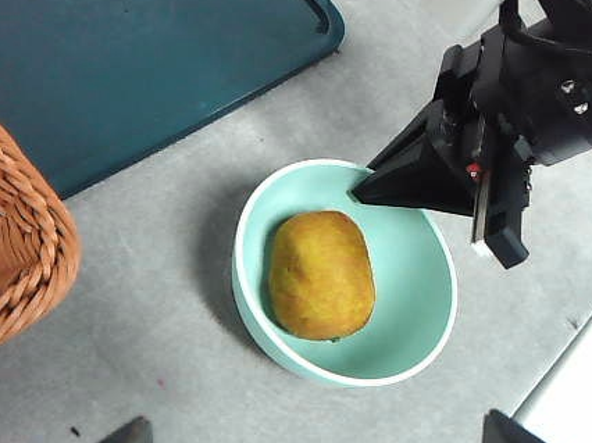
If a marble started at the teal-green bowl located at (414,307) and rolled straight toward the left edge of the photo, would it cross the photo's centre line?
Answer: Yes.
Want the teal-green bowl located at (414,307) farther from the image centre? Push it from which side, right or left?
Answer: Left.
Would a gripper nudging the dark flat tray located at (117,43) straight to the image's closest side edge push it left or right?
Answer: Left.
